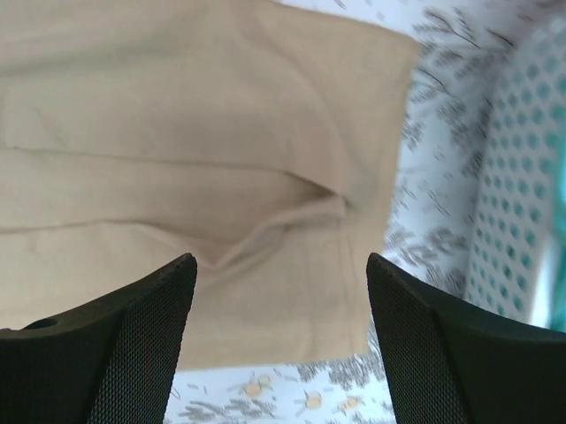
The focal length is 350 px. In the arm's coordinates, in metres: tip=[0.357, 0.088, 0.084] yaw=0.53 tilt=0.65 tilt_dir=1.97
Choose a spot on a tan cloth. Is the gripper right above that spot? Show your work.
Tan cloth: at (225, 132)
Where the gripper would land: (270, 220)
Error right in the picture ≈ -0.026 m
Error up in the picture ≈ 0.055 m
Picture right, in the arm's axes = (cos(yaw), sin(yaw)) = (cos(0.53), sin(0.53)) = (0.863, 0.506)
Picture up, in the arm's axes = (-sin(yaw), cos(yaw)) = (-0.506, 0.863)
Move = error right · picture right + error up · picture up = -0.026 · (0.863, 0.506) + 0.055 · (-0.506, 0.863) = (-0.050, 0.034) m
New position = tip + move = (0.357, 0.088) + (-0.050, 0.034) = (0.307, 0.122) m
Length of the move = √((-0.050)² + 0.034²) = 0.060 m
Lined up (within 0.02 m)? 0.060 ≥ 0.02, so no
